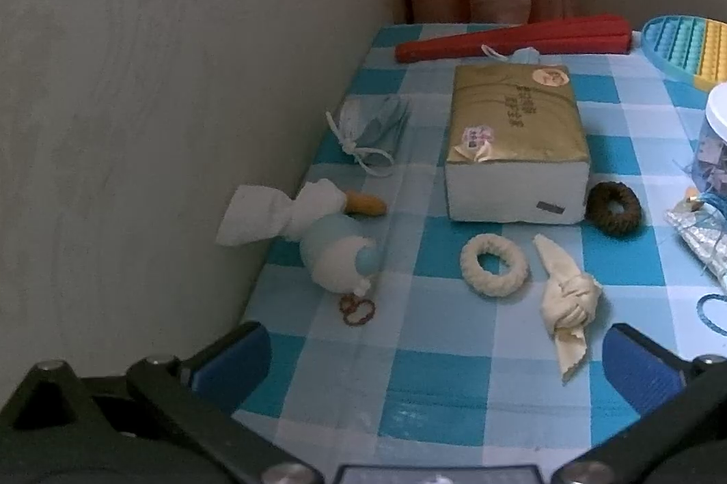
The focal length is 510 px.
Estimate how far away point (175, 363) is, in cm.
9.2
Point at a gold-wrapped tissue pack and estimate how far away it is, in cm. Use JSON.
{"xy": [515, 151], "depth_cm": 31.1}
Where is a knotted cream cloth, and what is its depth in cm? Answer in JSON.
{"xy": [570, 297], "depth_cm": 26.9}
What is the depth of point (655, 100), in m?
0.459
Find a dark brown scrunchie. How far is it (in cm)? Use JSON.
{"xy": [613, 209], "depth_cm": 35.0}
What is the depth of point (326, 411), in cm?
25.0
